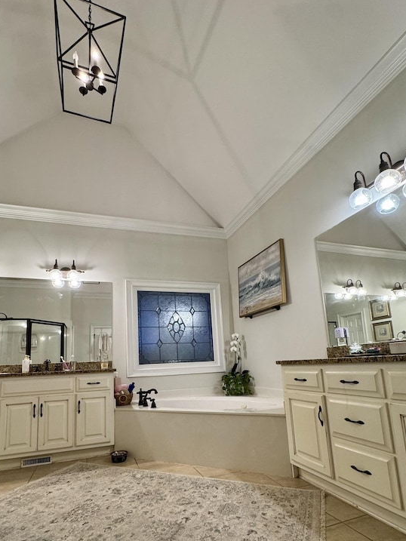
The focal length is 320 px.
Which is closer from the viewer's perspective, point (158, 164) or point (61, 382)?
point (61, 382)

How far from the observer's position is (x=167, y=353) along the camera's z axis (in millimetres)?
4185

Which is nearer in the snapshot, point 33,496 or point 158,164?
point 33,496

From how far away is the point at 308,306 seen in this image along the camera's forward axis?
308 cm

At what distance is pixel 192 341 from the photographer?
4345 millimetres

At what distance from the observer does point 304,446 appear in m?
2.29

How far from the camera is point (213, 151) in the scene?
3.91 meters

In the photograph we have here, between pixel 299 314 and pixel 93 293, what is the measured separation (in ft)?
7.97

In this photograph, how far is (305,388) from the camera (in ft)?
7.62

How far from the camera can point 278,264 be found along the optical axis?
3496mm

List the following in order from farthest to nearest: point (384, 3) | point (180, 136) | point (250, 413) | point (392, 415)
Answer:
point (180, 136) > point (250, 413) > point (384, 3) > point (392, 415)

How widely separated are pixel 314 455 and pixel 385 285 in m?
1.28

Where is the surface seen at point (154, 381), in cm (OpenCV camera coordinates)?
(-61, 140, 395)

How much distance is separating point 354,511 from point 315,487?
38 centimetres

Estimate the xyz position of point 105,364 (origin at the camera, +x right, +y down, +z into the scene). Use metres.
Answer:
(-1.16, 1.12, 3.72)

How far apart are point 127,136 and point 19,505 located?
14.2ft

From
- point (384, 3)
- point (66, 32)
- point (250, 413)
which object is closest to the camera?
point (384, 3)

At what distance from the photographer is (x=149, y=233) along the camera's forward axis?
446cm

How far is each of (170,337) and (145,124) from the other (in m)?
2.81

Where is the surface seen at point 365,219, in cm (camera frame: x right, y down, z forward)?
(125, -38, 258)

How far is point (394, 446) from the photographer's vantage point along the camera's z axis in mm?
1653

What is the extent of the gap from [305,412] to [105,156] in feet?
12.9
